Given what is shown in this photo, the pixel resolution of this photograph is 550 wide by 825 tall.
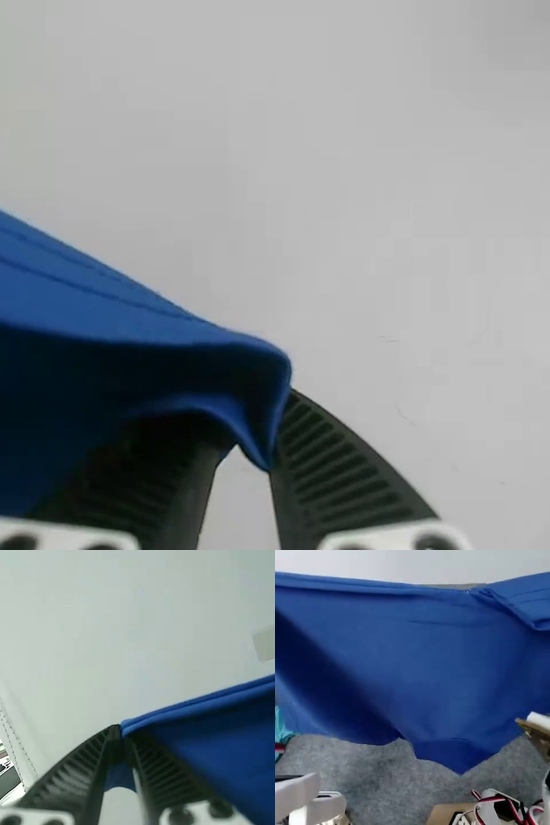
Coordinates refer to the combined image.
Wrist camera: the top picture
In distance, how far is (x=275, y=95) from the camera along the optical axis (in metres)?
0.258

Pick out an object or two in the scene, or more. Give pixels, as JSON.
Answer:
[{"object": "blue shirt", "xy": [49, 380]}]

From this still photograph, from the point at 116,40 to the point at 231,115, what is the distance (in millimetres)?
61

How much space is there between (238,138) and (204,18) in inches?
2.20

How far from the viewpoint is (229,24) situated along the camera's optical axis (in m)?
0.247

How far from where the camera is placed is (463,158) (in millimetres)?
286

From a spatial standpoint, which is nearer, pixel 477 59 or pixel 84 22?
pixel 84 22

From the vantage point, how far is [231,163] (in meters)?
0.257

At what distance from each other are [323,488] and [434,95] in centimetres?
24.2

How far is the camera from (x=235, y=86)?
9.93 inches

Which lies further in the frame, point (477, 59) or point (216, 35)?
point (477, 59)

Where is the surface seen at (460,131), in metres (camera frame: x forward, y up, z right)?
(0.283, 0.079, 0.101)

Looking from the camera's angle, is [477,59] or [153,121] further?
[477,59]

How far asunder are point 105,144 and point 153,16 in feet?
0.206

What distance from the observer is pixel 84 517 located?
7.8 cm

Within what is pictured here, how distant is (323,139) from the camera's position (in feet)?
0.875

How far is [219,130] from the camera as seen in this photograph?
0.833 feet

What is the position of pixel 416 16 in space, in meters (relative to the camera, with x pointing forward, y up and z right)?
(0.268, 0.133, 0.073)
